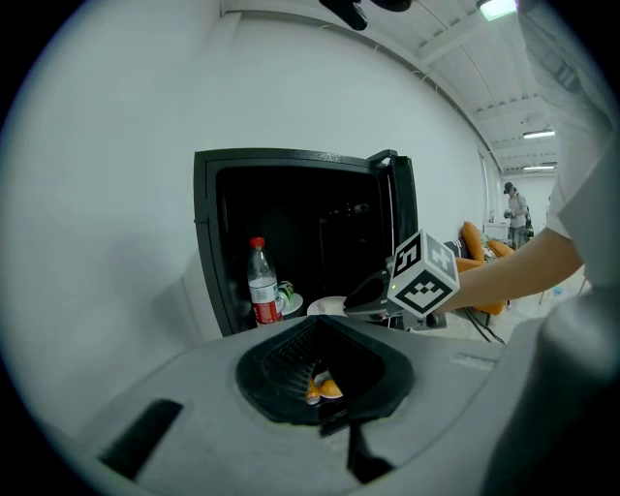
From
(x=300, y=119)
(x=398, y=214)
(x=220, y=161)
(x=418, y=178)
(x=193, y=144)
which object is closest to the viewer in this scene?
(x=220, y=161)

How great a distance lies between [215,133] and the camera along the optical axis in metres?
0.463

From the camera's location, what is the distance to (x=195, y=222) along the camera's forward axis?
17.8cm

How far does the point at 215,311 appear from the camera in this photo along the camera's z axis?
0.199 meters

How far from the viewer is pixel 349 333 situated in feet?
0.253

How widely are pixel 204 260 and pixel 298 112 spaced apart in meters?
0.801

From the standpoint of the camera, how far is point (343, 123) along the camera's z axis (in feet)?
2.190

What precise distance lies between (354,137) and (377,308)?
88.1 cm

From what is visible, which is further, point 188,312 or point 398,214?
point 188,312

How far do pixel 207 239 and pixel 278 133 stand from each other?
63.3cm

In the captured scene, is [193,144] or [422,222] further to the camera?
[422,222]

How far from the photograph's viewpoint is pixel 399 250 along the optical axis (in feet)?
0.662

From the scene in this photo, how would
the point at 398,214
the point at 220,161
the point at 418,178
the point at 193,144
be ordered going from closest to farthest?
the point at 220,161, the point at 398,214, the point at 193,144, the point at 418,178

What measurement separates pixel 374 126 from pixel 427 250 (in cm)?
102.2

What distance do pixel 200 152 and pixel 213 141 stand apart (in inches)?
19.08

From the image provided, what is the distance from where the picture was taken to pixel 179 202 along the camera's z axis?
1.426ft

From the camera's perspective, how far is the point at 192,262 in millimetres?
478

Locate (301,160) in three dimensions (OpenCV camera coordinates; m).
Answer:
(-0.018, -0.149, 0.230)

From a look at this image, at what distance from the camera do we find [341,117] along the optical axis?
2.169 feet

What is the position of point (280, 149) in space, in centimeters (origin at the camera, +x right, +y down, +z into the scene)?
(-5.4, -16.3, 21.5)

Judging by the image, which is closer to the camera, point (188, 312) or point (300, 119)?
point (188, 312)

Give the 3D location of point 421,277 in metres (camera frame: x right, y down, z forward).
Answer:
(0.117, 0.033, 0.134)

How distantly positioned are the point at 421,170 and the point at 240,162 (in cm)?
133.7
